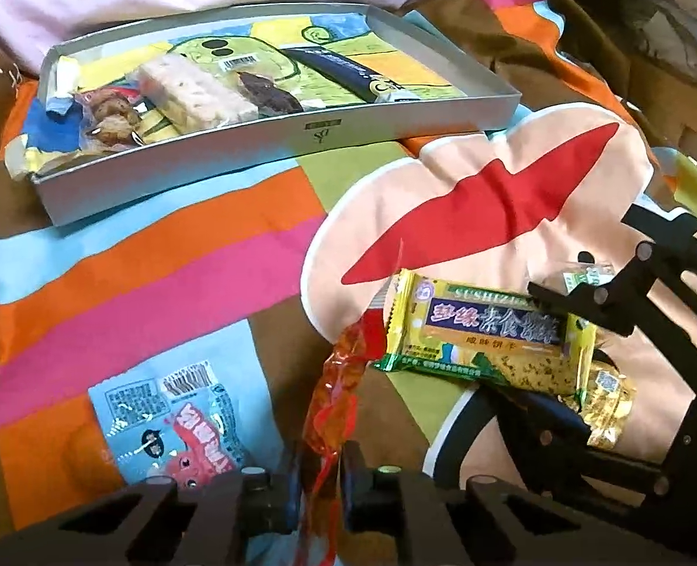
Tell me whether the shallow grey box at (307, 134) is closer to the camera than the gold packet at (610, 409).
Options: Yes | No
No
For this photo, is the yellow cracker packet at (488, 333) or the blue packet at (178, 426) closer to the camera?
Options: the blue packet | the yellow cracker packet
the blue packet
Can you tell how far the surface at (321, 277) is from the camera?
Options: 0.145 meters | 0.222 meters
0.222 meters
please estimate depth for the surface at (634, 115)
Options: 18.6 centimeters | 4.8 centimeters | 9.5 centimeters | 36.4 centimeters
36.4 centimeters
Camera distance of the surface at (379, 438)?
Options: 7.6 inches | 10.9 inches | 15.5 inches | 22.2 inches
7.6 inches
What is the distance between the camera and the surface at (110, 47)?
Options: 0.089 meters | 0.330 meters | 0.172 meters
0.330 meters
